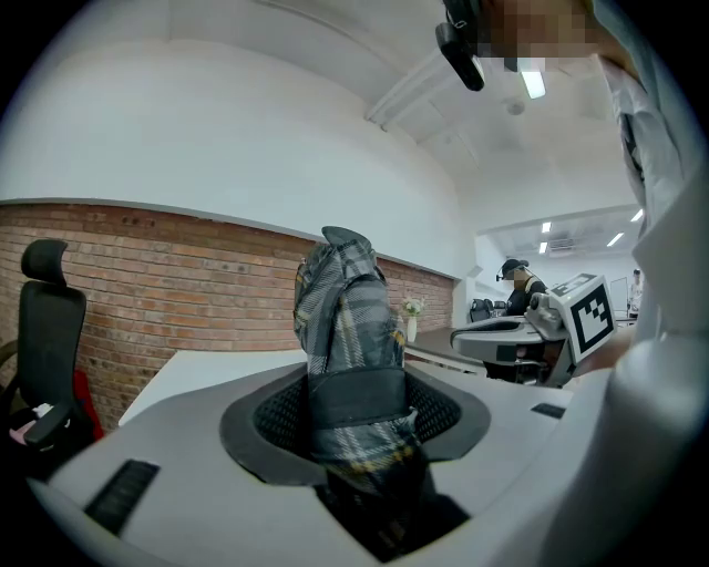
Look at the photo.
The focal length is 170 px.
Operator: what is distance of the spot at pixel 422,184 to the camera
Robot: 172.8 centimetres.
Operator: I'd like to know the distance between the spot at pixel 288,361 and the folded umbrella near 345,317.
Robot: 95.2 centimetres.
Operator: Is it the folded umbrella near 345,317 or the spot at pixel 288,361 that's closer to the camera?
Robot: The folded umbrella near 345,317.
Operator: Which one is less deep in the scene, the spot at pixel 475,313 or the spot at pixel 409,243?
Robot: The spot at pixel 409,243.
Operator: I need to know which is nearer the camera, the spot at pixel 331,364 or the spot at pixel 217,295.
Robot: The spot at pixel 331,364.
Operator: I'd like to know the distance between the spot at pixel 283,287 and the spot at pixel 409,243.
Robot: 113.4 centimetres.
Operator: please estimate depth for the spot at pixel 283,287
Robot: 98.0 centimetres.
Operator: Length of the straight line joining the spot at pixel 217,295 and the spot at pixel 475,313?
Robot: 295.7 centimetres.
